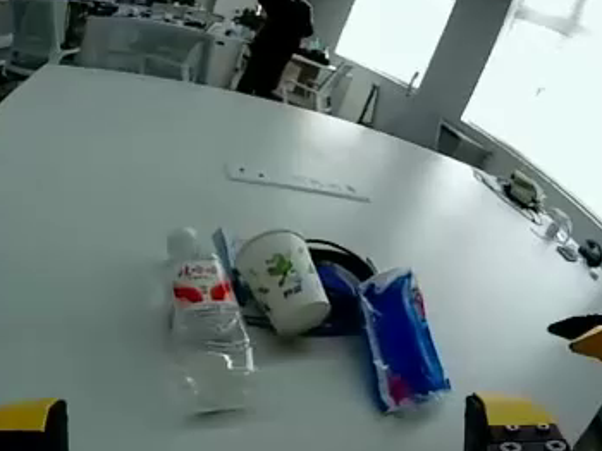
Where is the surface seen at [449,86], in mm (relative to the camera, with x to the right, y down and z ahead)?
(1354, -1243, 2910)

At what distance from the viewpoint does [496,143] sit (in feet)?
8.28

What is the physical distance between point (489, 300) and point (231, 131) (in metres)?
0.61

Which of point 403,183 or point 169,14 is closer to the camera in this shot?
point 403,183

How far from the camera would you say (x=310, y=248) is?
434 mm

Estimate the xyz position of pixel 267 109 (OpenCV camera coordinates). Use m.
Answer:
(-0.093, -0.338, 1.016)

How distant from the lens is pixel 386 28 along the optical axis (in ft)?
11.99

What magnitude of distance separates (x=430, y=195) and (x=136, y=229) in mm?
766

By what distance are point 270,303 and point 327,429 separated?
4.63 inches

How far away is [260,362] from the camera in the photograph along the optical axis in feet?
0.98

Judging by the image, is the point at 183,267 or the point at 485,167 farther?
the point at 485,167

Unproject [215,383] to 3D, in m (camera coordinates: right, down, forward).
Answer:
(-0.065, 0.122, 0.257)

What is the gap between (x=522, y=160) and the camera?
7.651 ft

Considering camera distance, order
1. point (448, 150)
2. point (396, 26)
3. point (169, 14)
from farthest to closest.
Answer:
1. point (396, 26)
2. point (169, 14)
3. point (448, 150)

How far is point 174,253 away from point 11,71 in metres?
2.37

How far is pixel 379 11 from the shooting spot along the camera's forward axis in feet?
12.30

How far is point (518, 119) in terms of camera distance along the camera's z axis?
2.39 meters

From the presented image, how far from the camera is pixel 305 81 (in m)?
3.48

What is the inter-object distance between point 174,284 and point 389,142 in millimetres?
1161

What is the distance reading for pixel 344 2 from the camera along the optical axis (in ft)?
13.91

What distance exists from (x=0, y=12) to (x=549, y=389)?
290.2cm

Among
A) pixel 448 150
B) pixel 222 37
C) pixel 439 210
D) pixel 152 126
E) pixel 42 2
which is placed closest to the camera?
pixel 152 126

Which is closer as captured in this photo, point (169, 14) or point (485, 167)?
point (485, 167)
